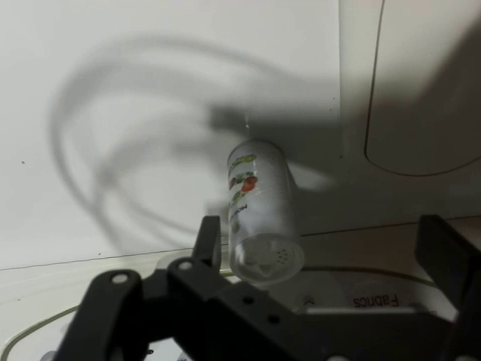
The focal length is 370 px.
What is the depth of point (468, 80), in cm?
22.1
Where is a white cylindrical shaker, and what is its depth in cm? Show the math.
Location: (260, 200)
Opposite edges: (227, 218), (294, 207)
Span in pixels = sqrt((294 - 227)**2 + (218 - 207)**2) = 68 px
True span ~ 3.8 cm
Distance = focal length * true span / span in pixels = 370 * 3.8 / 68 = 20.7 cm
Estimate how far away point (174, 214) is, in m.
0.287
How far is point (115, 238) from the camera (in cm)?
30.1
